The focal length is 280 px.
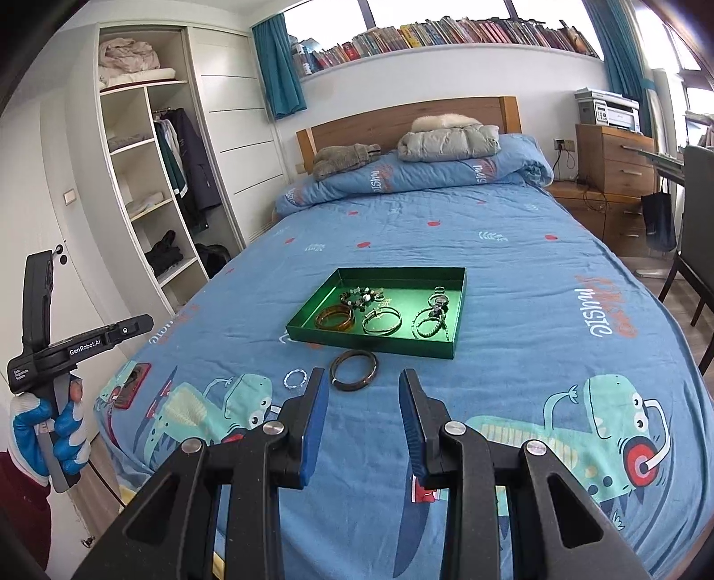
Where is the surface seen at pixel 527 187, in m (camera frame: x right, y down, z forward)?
(0.842, -0.601, 1.136)

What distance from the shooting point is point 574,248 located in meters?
0.567

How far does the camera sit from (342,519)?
0.233 metres

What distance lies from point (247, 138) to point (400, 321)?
1.839 m

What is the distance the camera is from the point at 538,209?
853 mm

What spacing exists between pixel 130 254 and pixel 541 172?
206.4 centimetres

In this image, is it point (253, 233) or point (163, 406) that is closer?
point (163, 406)

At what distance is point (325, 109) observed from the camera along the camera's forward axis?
5.354ft

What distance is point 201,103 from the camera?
111.0 cm

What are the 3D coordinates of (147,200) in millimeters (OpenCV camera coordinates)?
(-1155, -557, 1050)

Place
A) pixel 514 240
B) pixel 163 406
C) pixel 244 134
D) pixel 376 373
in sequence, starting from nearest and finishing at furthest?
pixel 376 373 → pixel 163 406 → pixel 514 240 → pixel 244 134

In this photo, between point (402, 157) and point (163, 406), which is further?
point (402, 157)

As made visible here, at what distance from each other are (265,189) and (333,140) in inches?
24.07

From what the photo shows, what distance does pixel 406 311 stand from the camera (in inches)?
19.76

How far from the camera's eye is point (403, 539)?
0.203m

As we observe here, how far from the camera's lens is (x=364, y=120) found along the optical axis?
1.590 meters

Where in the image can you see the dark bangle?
[354, 364]

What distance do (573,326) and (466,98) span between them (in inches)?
66.45
